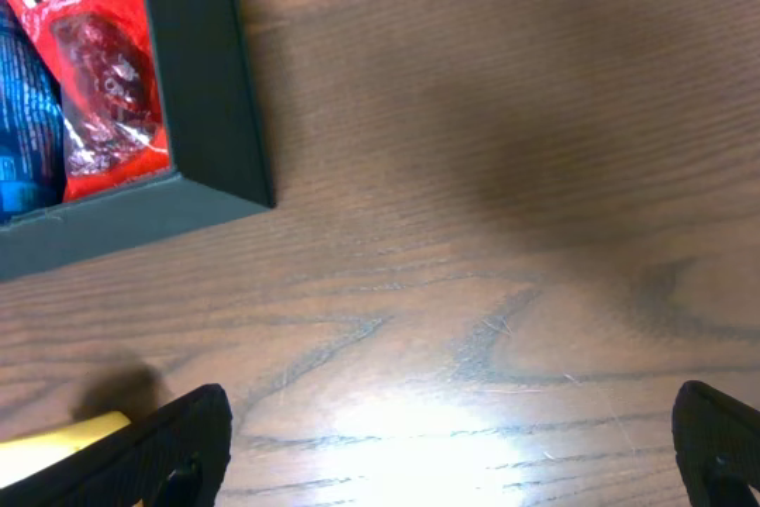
Q: Hit the blue packet at column 33, row 176 from its left side, as seen in the image: would it move toward the picture's middle?
A: Yes.
Q: Would shifting the gripper to the right, as the camera sees it, shrink its sideways misalignment with the blue packet at column 33, row 176?
A: No.
